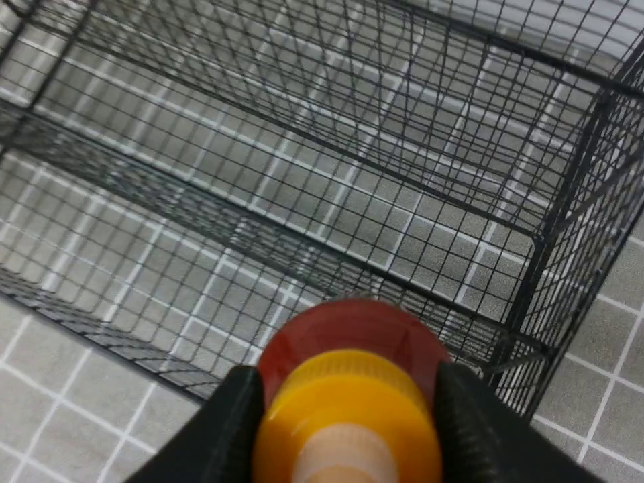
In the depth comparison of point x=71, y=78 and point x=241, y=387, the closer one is point x=241, y=387.
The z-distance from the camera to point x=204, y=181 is 0.39 metres.
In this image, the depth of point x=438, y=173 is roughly 0.38 metres.
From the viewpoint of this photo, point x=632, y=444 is 0.34 metres away.
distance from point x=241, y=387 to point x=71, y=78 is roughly 0.38 metres
